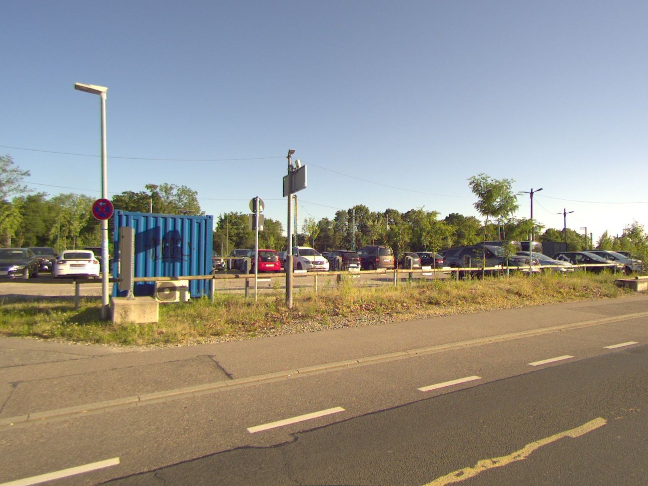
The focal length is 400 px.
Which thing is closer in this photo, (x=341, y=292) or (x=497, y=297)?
(x=341, y=292)

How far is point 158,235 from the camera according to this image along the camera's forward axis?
10.7 m

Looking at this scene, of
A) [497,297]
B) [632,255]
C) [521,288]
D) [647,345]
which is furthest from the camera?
[632,255]

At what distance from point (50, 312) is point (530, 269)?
51.1ft

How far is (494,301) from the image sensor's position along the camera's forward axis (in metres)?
11.4

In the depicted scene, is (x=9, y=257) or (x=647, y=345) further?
(x=9, y=257)

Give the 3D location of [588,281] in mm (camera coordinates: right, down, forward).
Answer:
(10663, 1474, 15711)

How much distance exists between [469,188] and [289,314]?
950 centimetres

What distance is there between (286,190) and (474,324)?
5182 millimetres

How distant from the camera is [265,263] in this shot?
24.4 metres

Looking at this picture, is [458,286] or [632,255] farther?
[632,255]

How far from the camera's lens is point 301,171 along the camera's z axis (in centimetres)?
920

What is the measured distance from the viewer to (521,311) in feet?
33.4

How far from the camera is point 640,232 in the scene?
2216 centimetres

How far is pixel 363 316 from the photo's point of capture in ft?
29.6

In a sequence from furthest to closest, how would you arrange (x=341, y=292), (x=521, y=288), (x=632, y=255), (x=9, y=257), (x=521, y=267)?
(x=632, y=255) → (x=9, y=257) → (x=521, y=267) → (x=521, y=288) → (x=341, y=292)

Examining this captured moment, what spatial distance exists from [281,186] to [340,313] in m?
3.53

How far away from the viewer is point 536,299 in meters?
11.9

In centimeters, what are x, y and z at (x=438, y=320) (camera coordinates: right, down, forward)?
(260, 168, 893)

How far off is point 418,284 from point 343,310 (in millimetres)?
4219

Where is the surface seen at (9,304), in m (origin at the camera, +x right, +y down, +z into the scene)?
(-7.61, 1.43, 9.93)

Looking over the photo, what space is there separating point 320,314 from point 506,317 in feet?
14.5

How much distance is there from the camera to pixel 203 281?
439 inches
